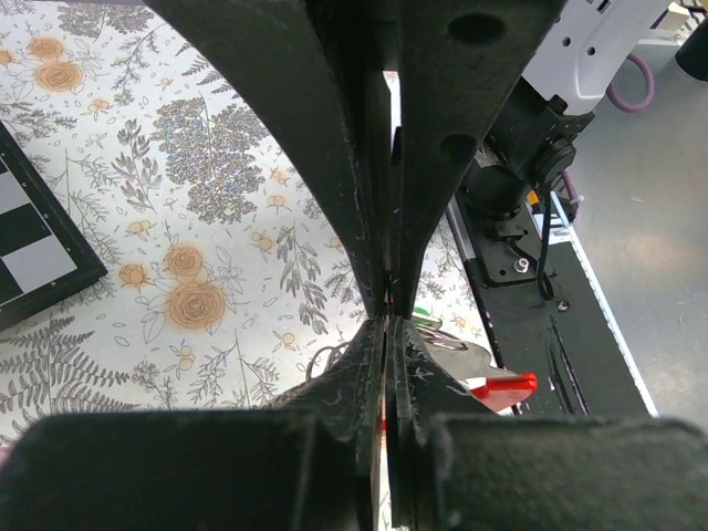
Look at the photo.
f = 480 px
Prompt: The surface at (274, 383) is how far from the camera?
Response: ~36.6 cm.

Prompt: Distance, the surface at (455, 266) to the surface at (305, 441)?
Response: ~41.6 cm.

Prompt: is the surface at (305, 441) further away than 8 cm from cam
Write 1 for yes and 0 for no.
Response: 0

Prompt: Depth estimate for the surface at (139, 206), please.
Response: ~42.5 cm.

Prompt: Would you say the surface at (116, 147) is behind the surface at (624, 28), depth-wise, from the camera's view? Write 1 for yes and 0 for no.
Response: 1

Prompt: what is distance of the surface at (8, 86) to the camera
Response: ~46.7 cm.

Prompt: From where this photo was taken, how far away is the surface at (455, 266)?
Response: ~43.9 cm.

